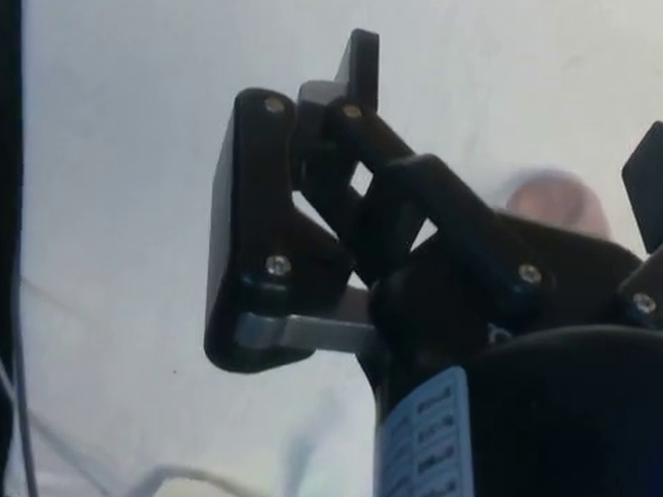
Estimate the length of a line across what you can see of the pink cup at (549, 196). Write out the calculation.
Real span ≈ 5.7 cm
Opposite edges: (516, 188), (602, 210)
Apparent span = sqrt((602 - 516)^2 + (210 - 188)^2) = 89 px
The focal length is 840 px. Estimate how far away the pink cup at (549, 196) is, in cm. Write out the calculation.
Distance from the camera = focal length * real span / apparent span = 840 * 5.7 / 89 = 53.8 cm
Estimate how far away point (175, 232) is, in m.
0.571
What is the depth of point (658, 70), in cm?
48.2
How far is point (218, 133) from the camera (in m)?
0.520
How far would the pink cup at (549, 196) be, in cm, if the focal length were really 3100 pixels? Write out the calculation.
Distance from the camera = focal length * real span / apparent span = 3100 * 5.7 / 89 = 198.5 cm
